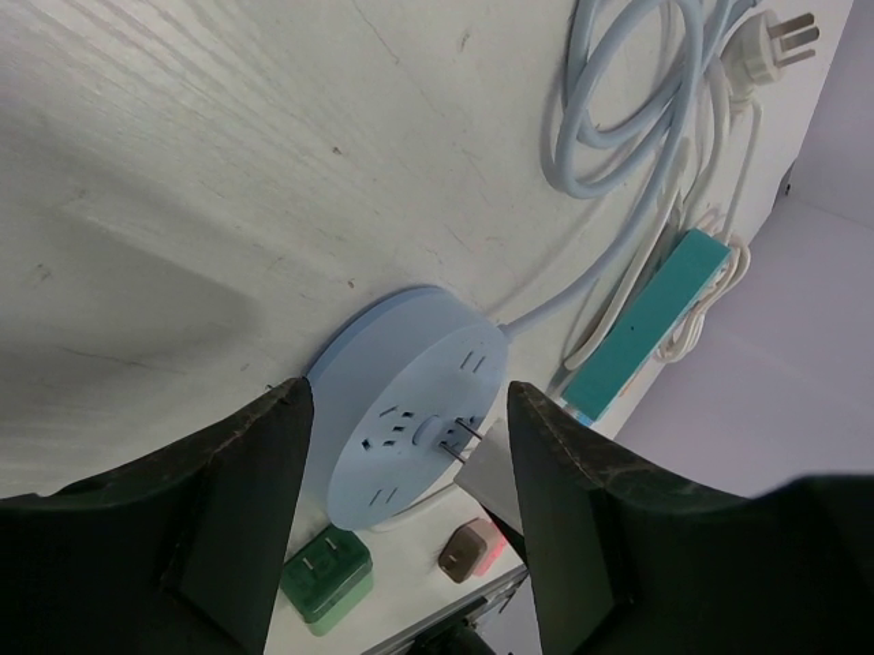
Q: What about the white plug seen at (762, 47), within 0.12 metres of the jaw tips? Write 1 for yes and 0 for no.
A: 0
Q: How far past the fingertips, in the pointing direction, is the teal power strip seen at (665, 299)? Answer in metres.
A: 0.181 metres
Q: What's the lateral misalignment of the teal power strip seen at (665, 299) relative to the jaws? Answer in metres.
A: right: 0.176 metres
